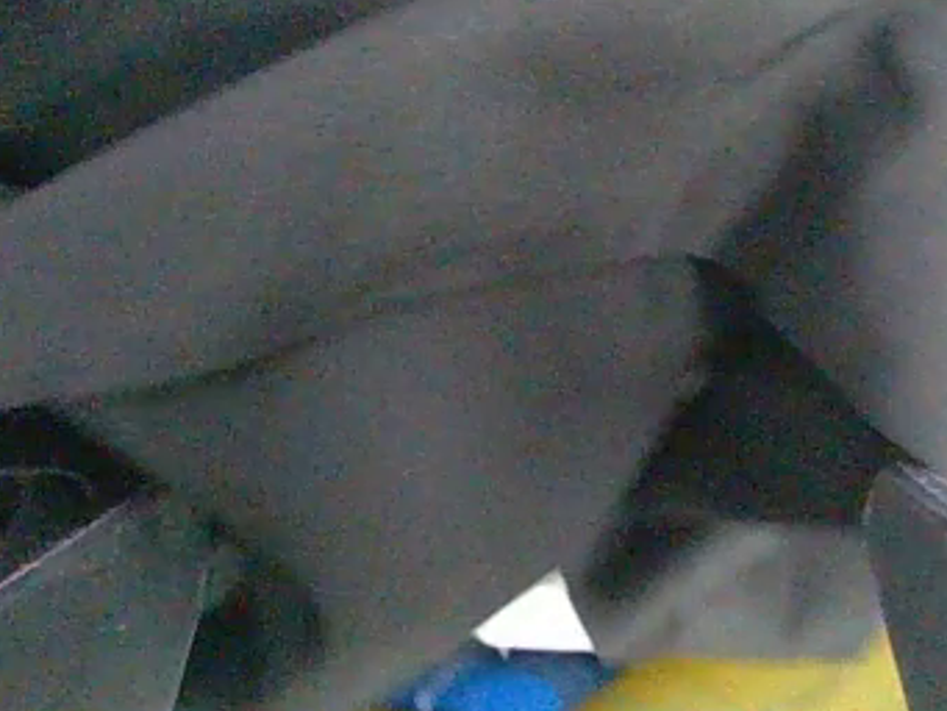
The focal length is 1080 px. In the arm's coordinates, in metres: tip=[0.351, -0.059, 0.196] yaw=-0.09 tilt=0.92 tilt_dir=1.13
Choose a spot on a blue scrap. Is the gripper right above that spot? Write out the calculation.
Blue scrap: at (490, 692)
Spot straight below the gripper: (531, 474)
Gap right in the picture ≈ 0.017 m, after correcting for the viewing angle (in raw pixels, the point is left of the landing spot)
Gap up in the picture ≈ -0.054 m
Picture right, in the arm's axes = (cos(yaw), sin(yaw)) = (cos(-0.09), sin(-0.09)) = (0.996, -0.090)
Picture up, in the arm's axes = (-sin(yaw), cos(yaw)) = (0.090, 0.996)
Move = gap right · picture right + gap up · picture up = 0.017 · (0.996, -0.090) + (-0.054) · (0.090, 0.996) = (0.012, -0.055) m
Target = tip + move = (0.351, -0.059) + (0.012, -0.055) = (0.363, -0.114) m
Length of the move = √(0.012² + (-0.055)²) = 0.056 m
Lined up (within 0.02 m)? 0.056 ≥ 0.02, so no
